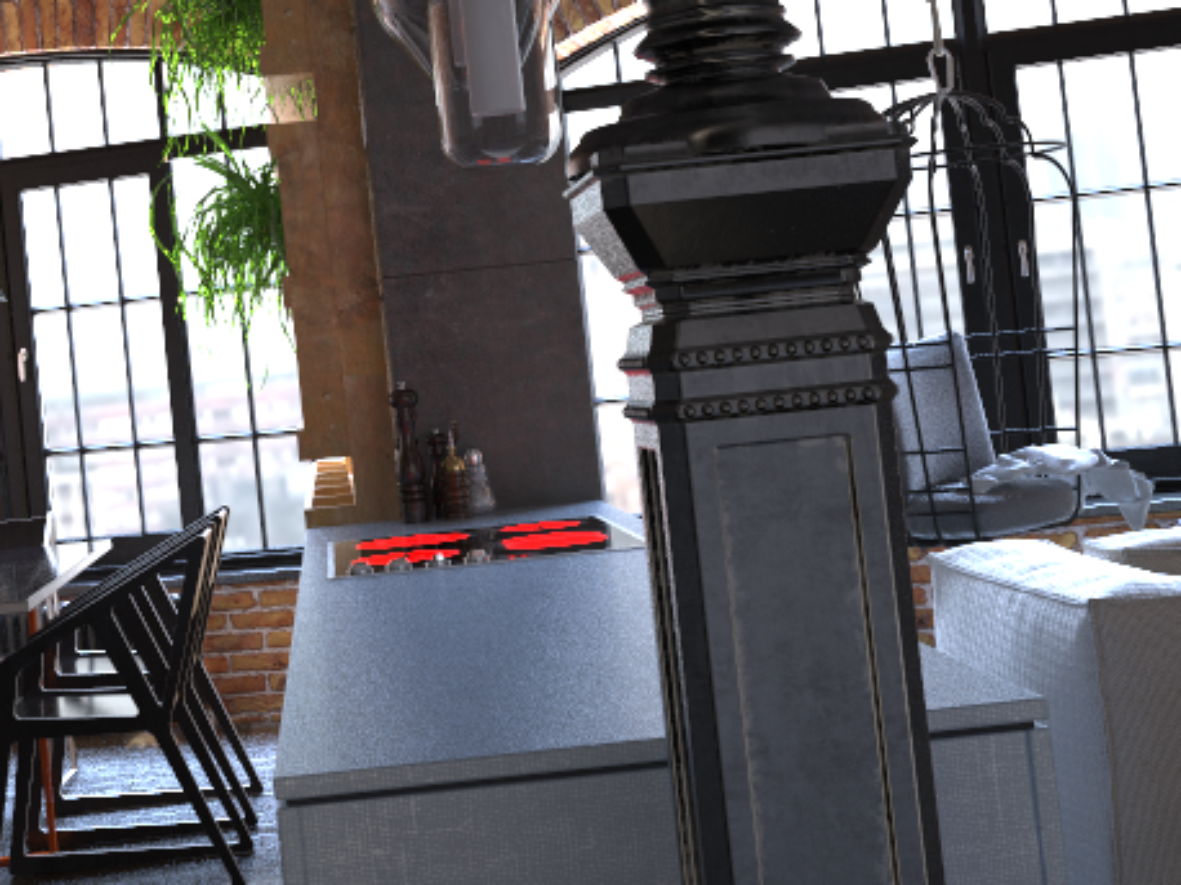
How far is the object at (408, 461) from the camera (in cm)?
458.8
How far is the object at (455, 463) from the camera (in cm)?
459.8
